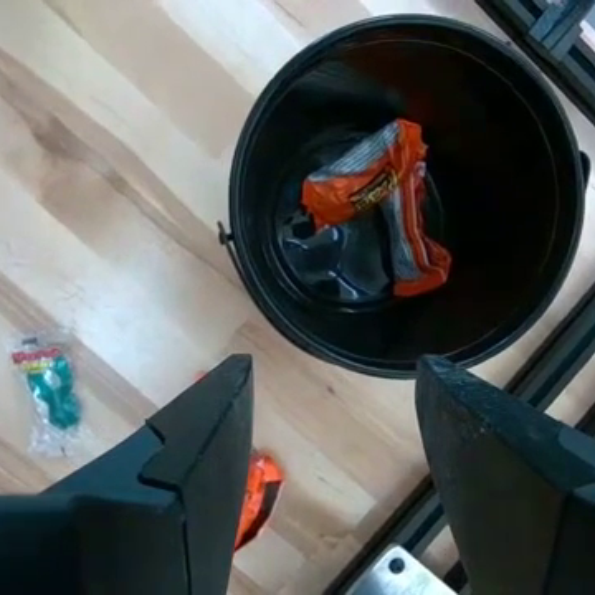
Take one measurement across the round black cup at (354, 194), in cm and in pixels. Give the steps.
True size ≈ 14.4 cm
Opposite edges: (230, 191), (582, 200)
Size in pixels = sqrt((582 - 230)^2 + (200 - 191)^2) = 352 px
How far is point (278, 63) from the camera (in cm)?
32.1
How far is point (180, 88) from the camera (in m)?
0.316
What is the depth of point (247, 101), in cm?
32.1
